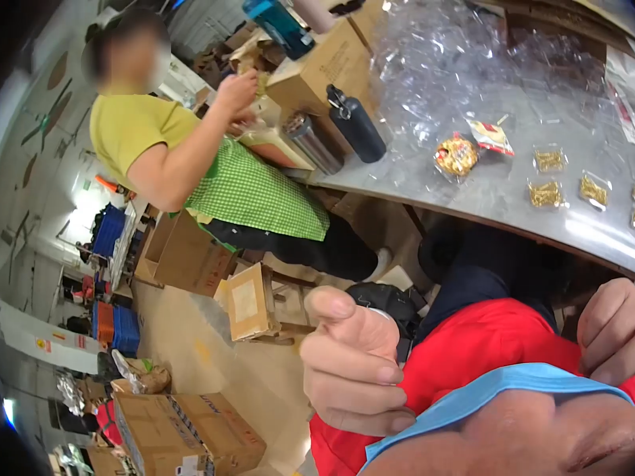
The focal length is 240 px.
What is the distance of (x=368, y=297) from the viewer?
662 millimetres

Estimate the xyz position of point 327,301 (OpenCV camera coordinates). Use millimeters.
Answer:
(4, 30, 113)

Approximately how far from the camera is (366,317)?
158 mm

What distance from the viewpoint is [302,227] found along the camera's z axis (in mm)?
707

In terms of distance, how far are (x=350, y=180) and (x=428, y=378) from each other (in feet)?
1.54

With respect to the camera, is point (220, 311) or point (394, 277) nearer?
point (394, 277)

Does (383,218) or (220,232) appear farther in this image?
(383,218)

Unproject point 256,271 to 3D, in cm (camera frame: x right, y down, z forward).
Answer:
(-27.9, 14.9, 108.6)

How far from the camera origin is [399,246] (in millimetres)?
1216

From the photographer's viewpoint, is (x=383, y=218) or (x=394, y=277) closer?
(x=394, y=277)

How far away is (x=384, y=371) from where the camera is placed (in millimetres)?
104

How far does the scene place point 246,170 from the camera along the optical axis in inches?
22.87

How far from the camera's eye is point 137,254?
2.30m

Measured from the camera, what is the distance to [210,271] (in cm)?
136.3

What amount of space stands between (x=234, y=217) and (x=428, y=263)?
0.86 meters

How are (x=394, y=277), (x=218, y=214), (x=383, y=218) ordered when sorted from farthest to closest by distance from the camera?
(x=383, y=218) → (x=394, y=277) → (x=218, y=214)

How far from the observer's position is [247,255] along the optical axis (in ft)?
6.07

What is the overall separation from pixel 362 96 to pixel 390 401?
2.106 ft

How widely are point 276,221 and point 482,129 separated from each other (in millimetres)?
546

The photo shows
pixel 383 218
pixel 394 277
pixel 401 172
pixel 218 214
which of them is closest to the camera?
pixel 401 172

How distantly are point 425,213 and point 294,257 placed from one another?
0.76 meters

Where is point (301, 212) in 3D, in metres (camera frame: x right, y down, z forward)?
(-0.045, -0.073, 0.701)

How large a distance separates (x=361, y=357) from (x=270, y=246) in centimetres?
59.0
